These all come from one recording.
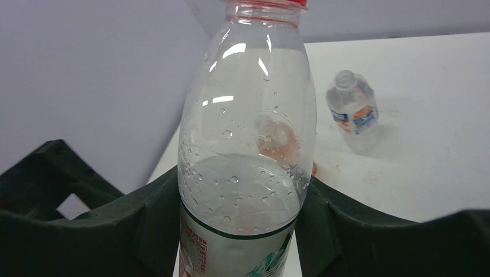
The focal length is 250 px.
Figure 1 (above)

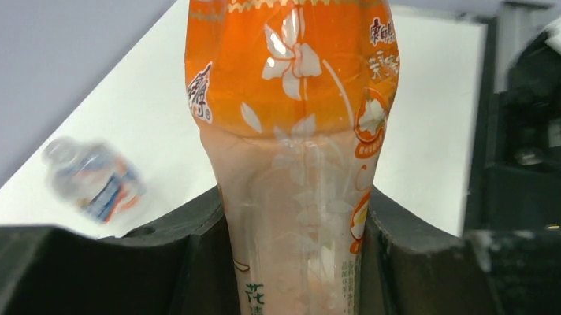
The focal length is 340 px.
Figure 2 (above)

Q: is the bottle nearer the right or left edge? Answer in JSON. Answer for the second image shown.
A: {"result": "left"}
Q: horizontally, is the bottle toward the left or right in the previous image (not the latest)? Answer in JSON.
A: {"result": "right"}
